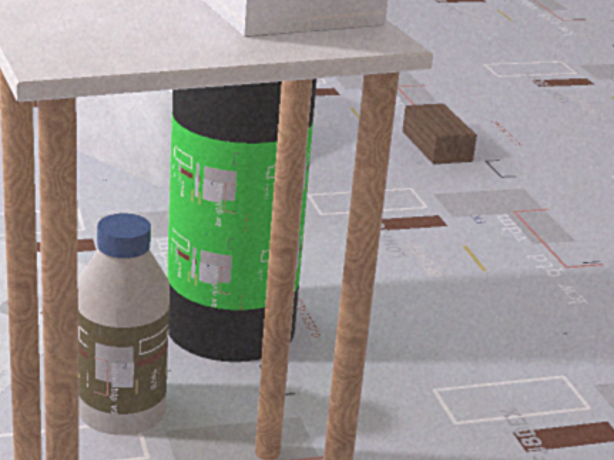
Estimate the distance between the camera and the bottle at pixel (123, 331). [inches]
27.4 inches
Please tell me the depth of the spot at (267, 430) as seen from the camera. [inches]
28.0 inches
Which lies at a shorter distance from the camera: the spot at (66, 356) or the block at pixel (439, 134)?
The spot at (66, 356)
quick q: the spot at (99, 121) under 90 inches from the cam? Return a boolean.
True
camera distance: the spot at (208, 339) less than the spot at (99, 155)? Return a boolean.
True
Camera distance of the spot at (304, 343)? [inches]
32.8 inches
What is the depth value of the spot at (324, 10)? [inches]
21.0 inches
